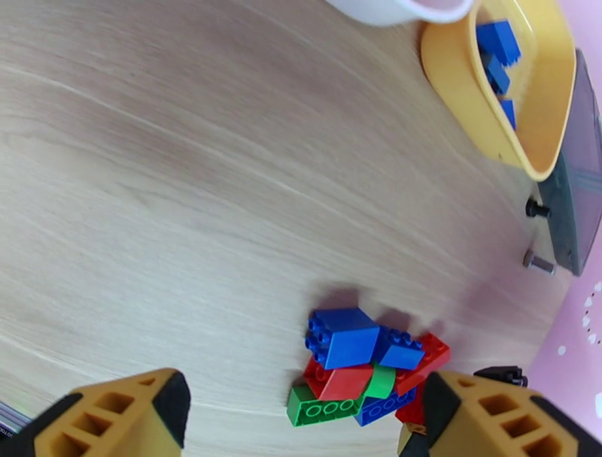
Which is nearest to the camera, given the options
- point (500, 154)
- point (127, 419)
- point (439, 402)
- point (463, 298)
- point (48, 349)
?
point (127, 419)

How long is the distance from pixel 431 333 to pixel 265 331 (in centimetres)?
17.0

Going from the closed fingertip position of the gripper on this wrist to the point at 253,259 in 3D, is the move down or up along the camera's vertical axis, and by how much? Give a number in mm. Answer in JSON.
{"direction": "up", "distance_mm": 33}

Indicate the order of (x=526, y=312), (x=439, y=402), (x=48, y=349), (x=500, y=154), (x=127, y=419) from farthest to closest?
(x=526, y=312)
(x=500, y=154)
(x=48, y=349)
(x=439, y=402)
(x=127, y=419)

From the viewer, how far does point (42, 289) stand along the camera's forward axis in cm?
14.5

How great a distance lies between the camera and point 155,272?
0.571 ft

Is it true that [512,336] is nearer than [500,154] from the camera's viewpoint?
No

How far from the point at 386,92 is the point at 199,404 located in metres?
0.271

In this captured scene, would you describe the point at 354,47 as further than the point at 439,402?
Yes

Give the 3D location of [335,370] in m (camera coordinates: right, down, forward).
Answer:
(0.022, 0.094, 0.207)

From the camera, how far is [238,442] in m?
0.237

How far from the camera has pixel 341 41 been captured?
0.176m

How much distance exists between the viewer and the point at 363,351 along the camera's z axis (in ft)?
0.692

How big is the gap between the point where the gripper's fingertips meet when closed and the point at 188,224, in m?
0.122

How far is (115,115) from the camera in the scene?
0.141m

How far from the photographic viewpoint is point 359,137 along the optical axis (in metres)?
0.200

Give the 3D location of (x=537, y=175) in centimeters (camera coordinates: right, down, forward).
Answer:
(18.4, -4.7, 19.2)

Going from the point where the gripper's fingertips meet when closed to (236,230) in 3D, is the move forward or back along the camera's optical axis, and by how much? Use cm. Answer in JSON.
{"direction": "forward", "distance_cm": 9.6}

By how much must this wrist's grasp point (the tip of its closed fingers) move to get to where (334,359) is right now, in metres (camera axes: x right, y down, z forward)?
(0.019, 0.036, 0.113)

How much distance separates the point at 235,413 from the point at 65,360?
145mm

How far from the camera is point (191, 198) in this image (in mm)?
171

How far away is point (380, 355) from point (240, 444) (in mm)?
156

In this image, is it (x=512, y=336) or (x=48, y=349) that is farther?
(x=512, y=336)

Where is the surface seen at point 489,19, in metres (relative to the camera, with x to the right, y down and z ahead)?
(0.188, -0.217, 0.212)

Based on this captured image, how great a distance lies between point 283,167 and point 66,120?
137 mm

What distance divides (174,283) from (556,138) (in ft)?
1.109

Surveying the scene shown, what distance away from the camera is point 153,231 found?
0.168 m
